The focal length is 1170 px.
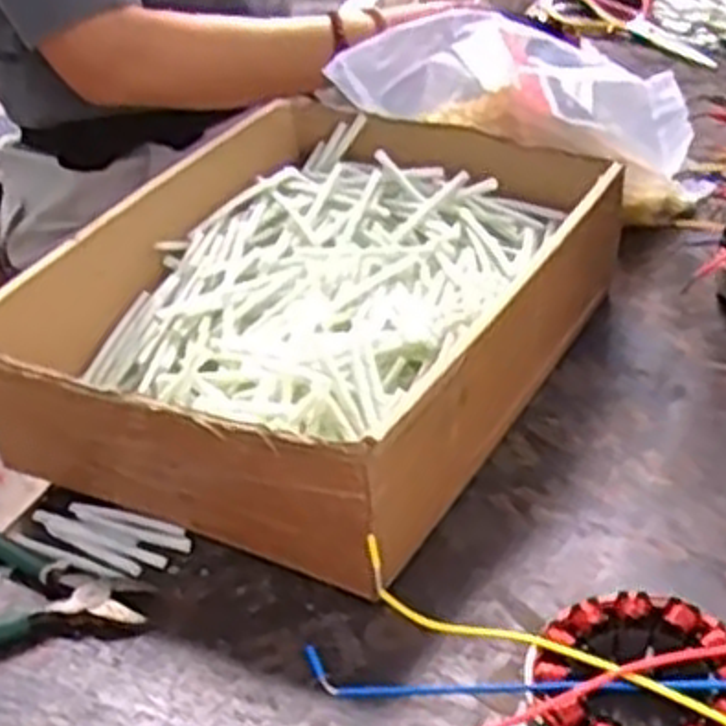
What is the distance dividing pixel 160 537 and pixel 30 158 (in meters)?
0.593

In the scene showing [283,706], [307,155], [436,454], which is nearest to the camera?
[283,706]

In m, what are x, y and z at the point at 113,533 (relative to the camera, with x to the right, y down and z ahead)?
(-0.123, 0.084, 0.570)

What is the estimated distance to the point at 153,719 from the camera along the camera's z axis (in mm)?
483

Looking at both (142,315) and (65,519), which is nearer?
(65,519)

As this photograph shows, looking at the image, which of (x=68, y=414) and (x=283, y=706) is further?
(x=68, y=414)

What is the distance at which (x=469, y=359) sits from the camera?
543mm

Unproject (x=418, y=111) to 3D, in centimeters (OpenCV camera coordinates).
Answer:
(3.7, -16.8, 79.6)

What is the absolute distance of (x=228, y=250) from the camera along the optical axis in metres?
0.697

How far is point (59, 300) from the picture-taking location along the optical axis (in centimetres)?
62.7

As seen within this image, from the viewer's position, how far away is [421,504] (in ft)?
1.808

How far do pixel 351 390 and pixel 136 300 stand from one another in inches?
6.61

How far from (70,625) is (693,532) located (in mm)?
296

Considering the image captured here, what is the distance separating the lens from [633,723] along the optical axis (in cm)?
42.3

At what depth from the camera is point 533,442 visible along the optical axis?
61.8cm

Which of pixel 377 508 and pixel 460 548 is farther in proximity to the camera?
pixel 460 548

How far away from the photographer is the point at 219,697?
489 mm

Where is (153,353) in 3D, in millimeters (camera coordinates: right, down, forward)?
(-116, -5, 648)

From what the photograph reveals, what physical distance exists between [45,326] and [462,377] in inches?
9.10

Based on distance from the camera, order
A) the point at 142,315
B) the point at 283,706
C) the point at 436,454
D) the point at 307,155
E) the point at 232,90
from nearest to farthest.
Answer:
the point at 283,706 < the point at 436,454 < the point at 142,315 < the point at 307,155 < the point at 232,90

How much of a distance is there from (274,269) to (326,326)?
0.263ft

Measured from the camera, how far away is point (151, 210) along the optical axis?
26.78 inches

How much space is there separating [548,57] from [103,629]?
0.423 m
